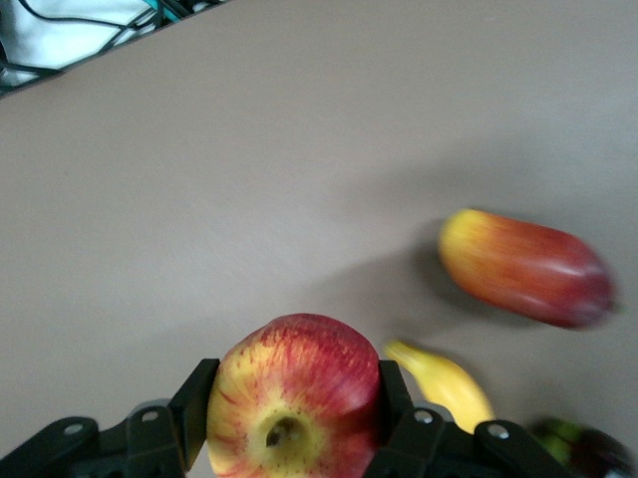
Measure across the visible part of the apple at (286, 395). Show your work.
True size ≈ 5.8 cm
Endpoints: (210, 395), (379, 395)
Apparent size = 379 - 210 = 169 px
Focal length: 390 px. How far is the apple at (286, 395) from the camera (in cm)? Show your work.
Depth = focal length · true size / apparent size = 390 · 5.8 / 169 = 13.4 cm
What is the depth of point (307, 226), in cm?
31.4
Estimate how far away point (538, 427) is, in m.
0.30
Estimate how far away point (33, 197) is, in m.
0.34
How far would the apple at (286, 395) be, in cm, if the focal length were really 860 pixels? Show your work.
Depth = focal length · true size / apparent size = 860 · 5.8 / 169 = 29.5 cm
